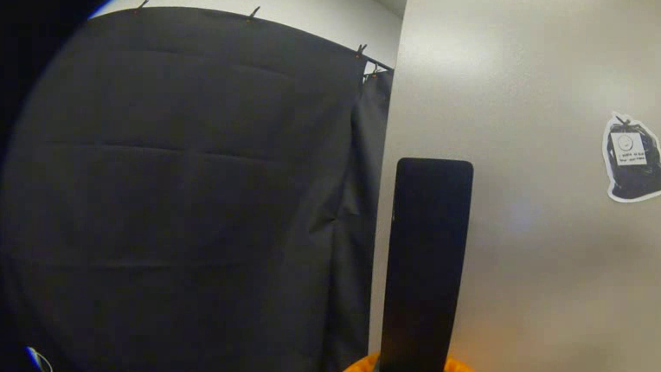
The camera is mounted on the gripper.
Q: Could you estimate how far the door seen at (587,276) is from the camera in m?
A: Depth: 0.093 m.
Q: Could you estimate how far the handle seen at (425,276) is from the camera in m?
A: Depth: 0.112 m.
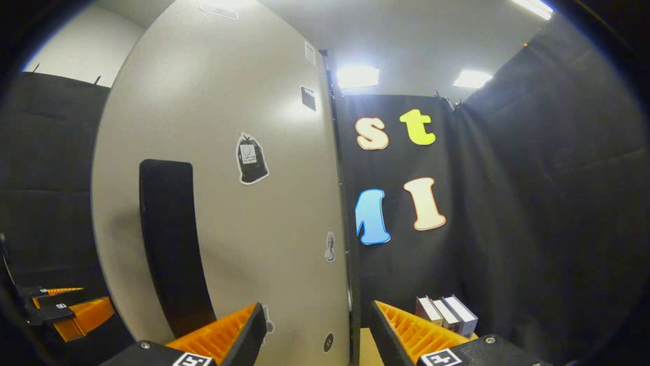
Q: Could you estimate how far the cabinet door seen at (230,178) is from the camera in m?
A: Depth: 0.179 m.
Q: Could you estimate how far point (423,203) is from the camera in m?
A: Depth: 1.048 m.
